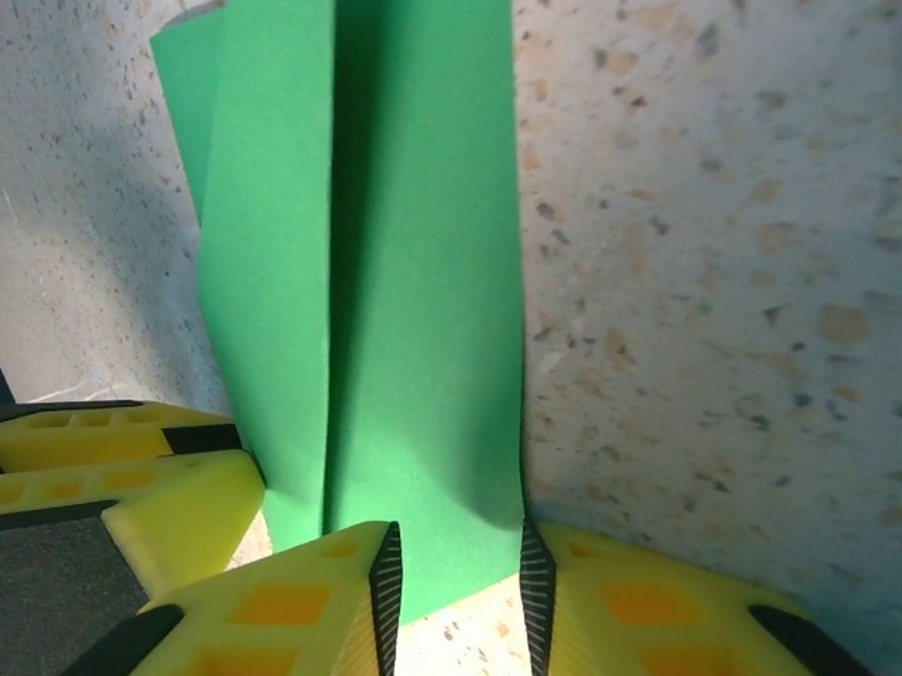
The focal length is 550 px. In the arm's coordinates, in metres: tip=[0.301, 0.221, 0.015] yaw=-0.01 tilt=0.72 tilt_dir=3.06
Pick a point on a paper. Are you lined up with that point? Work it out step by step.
Paper: pixel (410, 282)
Going straight down, the gripper lands at: (491, 522)
Error right in the picture ≈ -0.015 m
Error up in the picture ≈ 0.043 m
Picture right, in the arm's axes = (cos(yaw), sin(yaw)) = (cos(-0.01), sin(-0.01)) = (1.000, -0.010)
Picture up, in the arm's axes = (-sin(yaw), cos(yaw)) = (0.010, 1.000)
Move = error right × picture right + error up × picture up = -0.015 × (1.000, -0.010) + 0.043 × (0.010, 1.000) = (-0.015, 0.043) m
Goal = tip + move = (0.301, 0.221) + (-0.015, 0.043) = (0.286, 0.264) m
Distance to move = √((-0.015)² + 0.043²) = 0.046 m
Lined up (within 0.02 m)? 0.046 ≥ 0.02, so no
